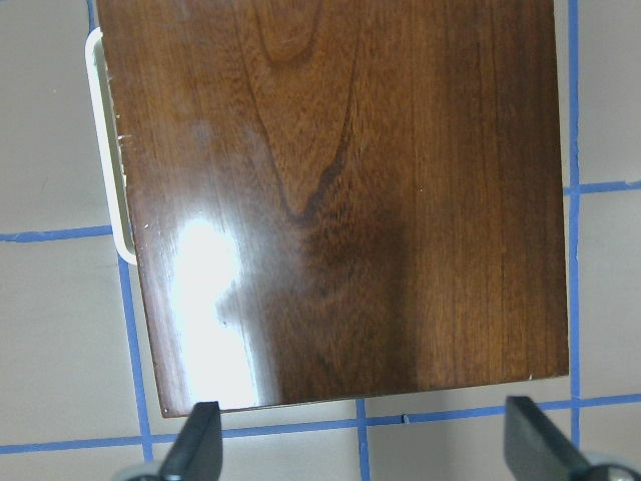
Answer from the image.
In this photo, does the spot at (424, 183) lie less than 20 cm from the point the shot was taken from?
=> no
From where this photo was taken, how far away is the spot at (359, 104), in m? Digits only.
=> 0.265
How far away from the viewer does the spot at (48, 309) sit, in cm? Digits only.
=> 51.2
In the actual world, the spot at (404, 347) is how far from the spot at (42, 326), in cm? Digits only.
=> 42.8
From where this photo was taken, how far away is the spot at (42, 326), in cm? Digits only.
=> 51.5
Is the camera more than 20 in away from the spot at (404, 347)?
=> no
